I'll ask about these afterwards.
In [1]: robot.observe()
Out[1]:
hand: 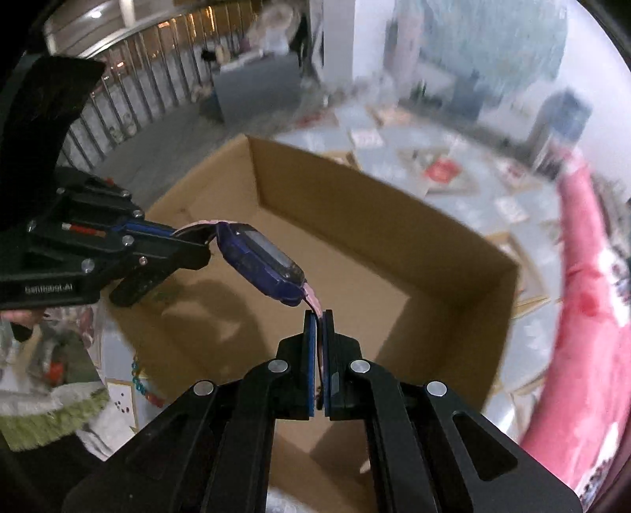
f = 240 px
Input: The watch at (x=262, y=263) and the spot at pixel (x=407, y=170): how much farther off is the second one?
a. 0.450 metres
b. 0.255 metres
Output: b
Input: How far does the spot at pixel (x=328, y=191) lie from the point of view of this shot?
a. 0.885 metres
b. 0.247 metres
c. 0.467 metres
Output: b
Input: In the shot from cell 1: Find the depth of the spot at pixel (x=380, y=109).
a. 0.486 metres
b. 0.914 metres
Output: a
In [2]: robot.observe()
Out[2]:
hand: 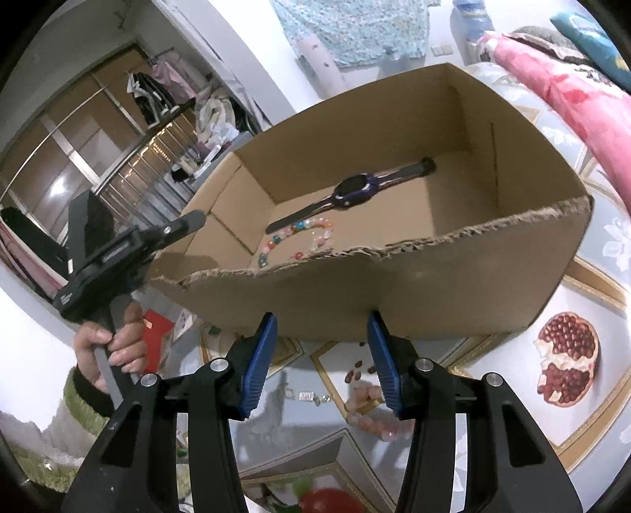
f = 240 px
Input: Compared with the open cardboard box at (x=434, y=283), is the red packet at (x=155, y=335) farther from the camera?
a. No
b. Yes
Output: b
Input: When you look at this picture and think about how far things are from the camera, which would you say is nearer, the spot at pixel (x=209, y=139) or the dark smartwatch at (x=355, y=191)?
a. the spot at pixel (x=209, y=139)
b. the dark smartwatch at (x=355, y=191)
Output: b
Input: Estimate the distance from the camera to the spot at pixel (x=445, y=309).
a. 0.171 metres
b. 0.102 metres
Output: b
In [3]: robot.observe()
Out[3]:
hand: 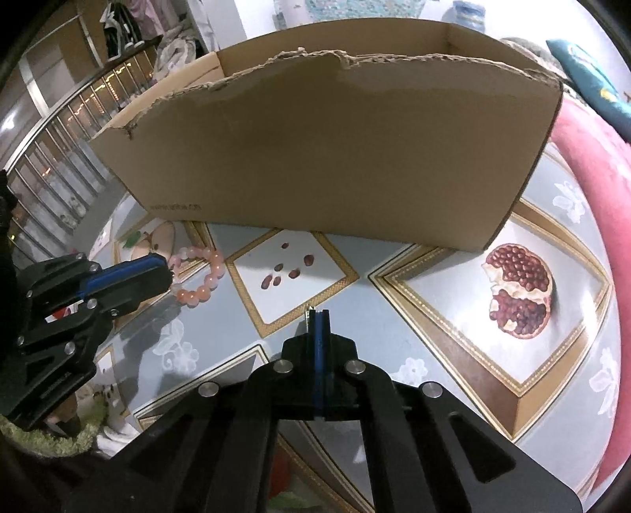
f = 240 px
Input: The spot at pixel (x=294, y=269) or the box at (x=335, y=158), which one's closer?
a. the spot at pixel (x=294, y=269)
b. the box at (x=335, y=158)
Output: b
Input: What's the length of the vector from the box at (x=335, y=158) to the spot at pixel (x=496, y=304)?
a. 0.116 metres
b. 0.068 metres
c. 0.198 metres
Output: a
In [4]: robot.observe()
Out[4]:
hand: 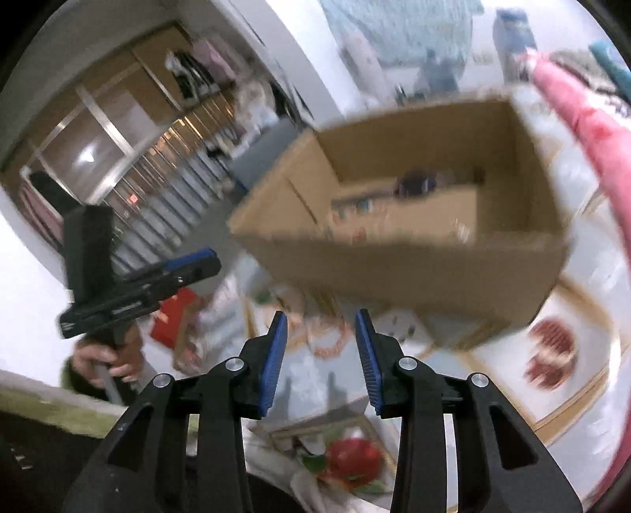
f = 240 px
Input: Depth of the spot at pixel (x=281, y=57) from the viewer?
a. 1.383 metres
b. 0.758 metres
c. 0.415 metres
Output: a
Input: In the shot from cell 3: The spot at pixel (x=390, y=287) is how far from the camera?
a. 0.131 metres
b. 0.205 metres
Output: a
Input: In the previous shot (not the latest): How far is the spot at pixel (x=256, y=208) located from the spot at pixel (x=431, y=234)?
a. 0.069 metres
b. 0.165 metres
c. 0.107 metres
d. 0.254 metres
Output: c
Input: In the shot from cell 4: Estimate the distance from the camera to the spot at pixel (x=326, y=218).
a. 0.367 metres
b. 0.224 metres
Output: a
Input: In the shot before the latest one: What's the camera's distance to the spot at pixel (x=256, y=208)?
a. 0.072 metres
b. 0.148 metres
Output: b
